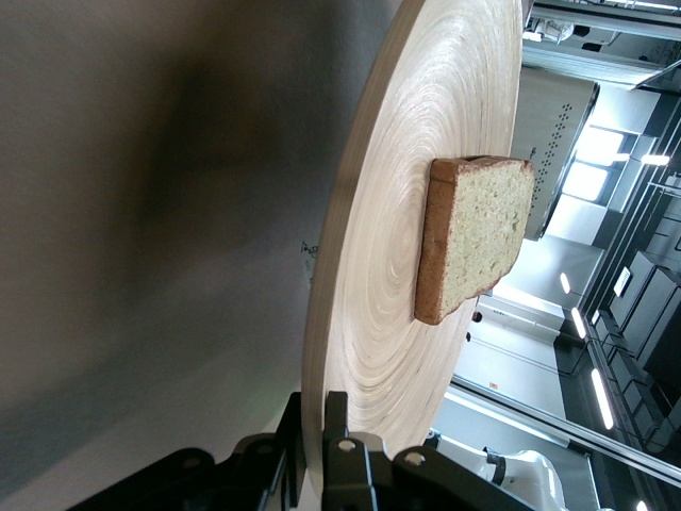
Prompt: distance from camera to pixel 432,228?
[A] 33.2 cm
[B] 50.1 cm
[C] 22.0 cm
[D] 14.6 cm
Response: [C]

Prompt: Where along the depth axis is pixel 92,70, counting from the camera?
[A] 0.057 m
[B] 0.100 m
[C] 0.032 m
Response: [B]

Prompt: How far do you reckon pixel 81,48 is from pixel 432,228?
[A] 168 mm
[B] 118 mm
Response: [A]

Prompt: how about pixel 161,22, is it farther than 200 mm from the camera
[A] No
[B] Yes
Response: [A]

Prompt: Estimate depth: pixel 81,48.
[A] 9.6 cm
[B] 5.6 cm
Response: [A]

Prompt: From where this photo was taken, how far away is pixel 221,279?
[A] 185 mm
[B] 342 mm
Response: [A]

